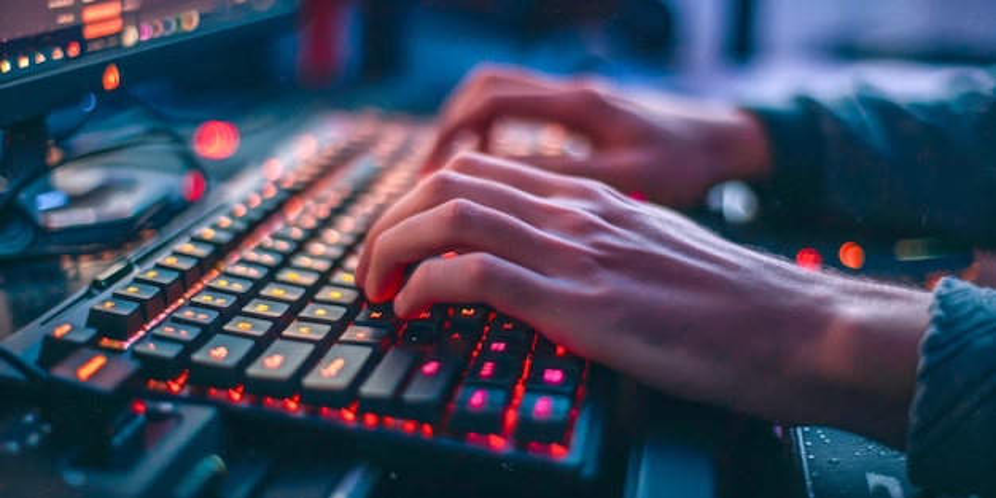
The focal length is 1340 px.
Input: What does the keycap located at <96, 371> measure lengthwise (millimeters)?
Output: about 25mm
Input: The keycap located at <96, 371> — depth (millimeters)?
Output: about 405mm
